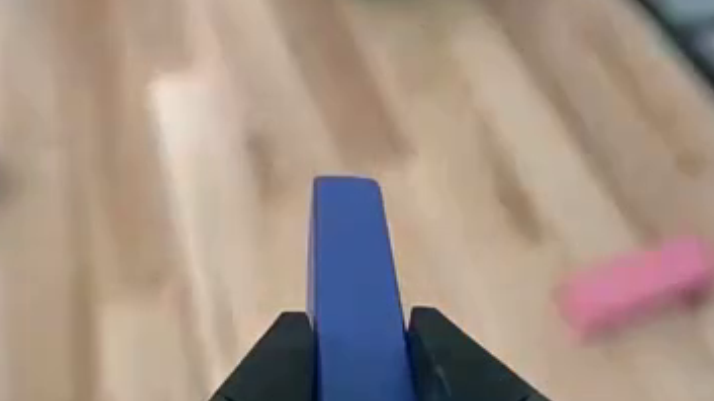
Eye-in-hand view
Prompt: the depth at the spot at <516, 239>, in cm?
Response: Roughly 33.8 centimeters.

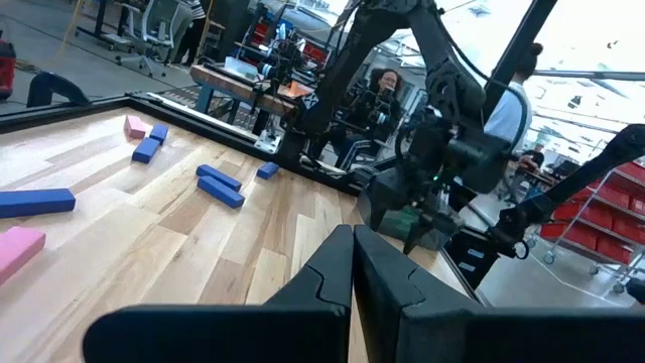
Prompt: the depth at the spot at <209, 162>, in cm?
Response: Roughly 61.6 centimeters.

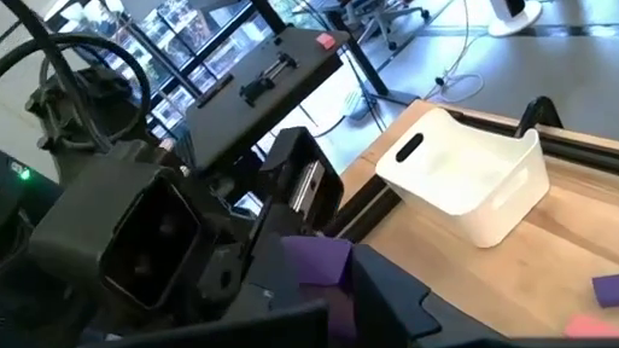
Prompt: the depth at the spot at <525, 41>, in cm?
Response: Roughly 220.9 centimeters.

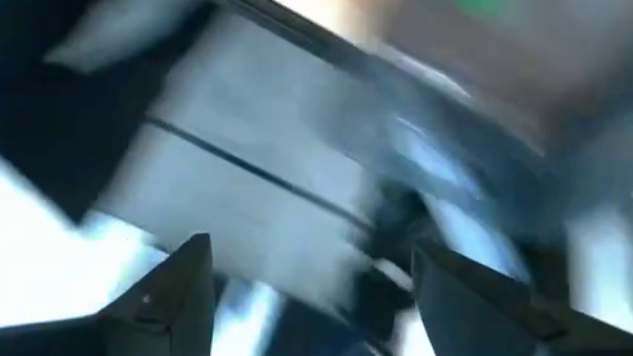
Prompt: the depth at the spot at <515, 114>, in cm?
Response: Roughly 24.4 centimeters.

